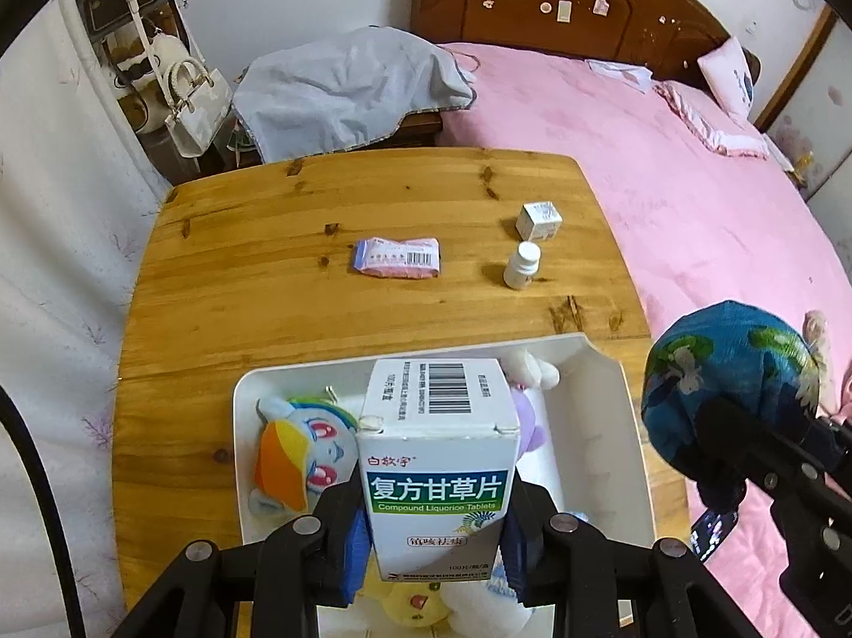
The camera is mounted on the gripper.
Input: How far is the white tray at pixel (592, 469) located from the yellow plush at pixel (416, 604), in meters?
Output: 0.203 meters
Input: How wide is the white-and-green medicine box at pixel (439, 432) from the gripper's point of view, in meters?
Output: The white-and-green medicine box at pixel (439, 432): about 0.033 meters.
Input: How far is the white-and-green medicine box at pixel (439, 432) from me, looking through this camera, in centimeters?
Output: Close to 7.2 centimeters.
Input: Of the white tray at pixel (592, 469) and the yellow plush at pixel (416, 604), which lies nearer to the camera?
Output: Should be the yellow plush.
